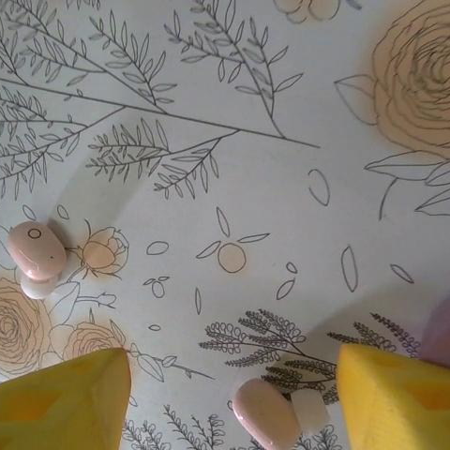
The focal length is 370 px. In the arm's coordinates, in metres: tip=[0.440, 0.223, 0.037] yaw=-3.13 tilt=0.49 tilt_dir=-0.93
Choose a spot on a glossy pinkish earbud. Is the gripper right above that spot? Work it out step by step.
Glossy pinkish earbud: pixel (36, 248)
Where the gripper would land: (254, 335)
Offset right in the image ≈ -0.072 m
Offset up in the image ≈ 0.028 m
Image right, in the arm's axes = (cos(yaw), sin(yaw)) = (cos(-3.13), sin(-3.13)) = (-1.000, -0.012)
Image up, in the arm's axes = (-sin(yaw), cos(yaw)) = (0.012, -1.000)
Move = offset right × image right + offset up × image up = -0.072 × (-1.000, -0.012) + 0.028 × (0.012, -1.000) = (0.072, -0.027) m
Goal = tip + move = (0.440, 0.223) + (0.072, -0.027) = (0.512, 0.196) m
Length of the move = √(0.072² + (-0.027)²) = 0.077 m
Lined up (within 0.02 m)? 0.077 ≥ 0.02, so no
